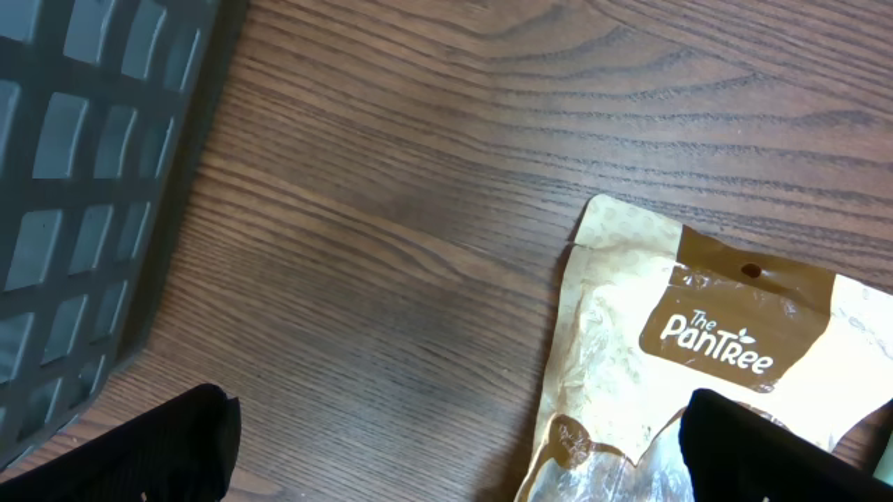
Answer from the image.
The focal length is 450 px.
Question: Moving the tan snack bag near (692, 314) so it sits at the grey basket near (101, 56): farther from the camera, or closer to the camera?
Answer: closer

Question: The tan snack bag near (692, 314) stays put; if you carried the grey basket near (101, 56) there, would you move it right or left across the image?
Answer: right

Question: On screen, is the tan snack bag near (692, 314) positioned down or up compared with the grey basket near (101, 56)?
Answer: down

